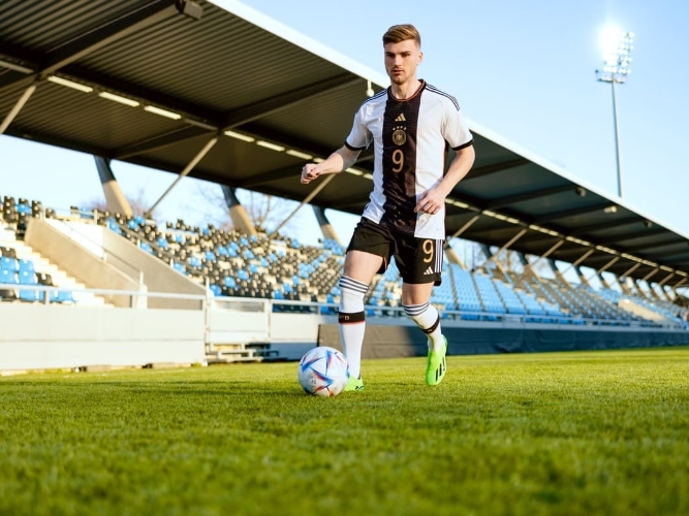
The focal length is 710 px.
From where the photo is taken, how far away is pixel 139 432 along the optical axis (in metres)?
2.93

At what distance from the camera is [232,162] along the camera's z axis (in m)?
23.3

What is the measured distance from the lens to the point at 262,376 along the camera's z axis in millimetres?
8318

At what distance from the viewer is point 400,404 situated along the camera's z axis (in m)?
3.86

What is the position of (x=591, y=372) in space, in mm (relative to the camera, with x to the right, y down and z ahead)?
(2587, 1196, 7478)

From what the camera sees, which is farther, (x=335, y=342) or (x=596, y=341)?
(x=596, y=341)

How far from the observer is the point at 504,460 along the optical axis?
2.08 m

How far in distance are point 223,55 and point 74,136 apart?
25.3 ft

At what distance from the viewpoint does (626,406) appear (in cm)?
363

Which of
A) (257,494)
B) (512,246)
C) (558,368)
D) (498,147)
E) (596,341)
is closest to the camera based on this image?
(257,494)

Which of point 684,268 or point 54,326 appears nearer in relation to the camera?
point 54,326

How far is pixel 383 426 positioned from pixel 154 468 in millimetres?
1071

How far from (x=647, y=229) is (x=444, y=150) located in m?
32.6

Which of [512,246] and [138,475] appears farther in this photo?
[512,246]

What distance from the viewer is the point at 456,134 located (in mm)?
4990

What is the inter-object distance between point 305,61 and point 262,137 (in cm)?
580

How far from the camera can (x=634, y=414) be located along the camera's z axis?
10.6 feet

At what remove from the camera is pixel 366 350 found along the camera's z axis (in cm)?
1631

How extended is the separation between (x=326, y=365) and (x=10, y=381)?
218 inches

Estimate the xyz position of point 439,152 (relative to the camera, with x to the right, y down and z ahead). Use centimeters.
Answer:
(66, -73, 494)

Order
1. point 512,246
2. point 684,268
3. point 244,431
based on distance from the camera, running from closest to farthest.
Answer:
point 244,431, point 512,246, point 684,268

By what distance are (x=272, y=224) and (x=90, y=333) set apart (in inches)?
1115

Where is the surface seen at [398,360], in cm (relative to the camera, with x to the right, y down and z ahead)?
(115, 220, 1524)
